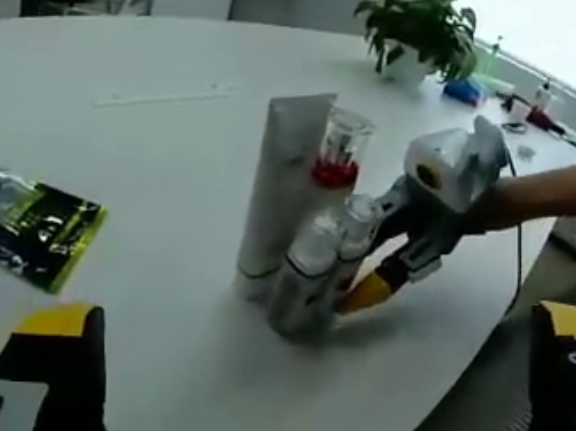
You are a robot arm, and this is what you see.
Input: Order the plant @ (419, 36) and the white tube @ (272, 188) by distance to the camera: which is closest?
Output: the white tube
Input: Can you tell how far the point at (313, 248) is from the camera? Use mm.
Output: 248 mm
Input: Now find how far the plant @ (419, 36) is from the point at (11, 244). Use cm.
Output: 104.2 cm
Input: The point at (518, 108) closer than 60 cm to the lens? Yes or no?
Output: no
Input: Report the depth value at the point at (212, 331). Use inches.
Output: 11.6 in
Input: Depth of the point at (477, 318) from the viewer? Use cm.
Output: 36.3 cm
